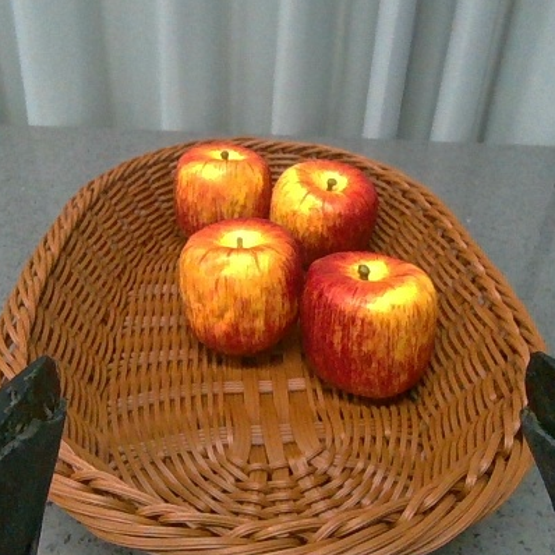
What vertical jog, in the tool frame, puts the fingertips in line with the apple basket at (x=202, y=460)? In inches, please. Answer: down 5.2 in
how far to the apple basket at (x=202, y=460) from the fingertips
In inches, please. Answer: approximately 6.2 in
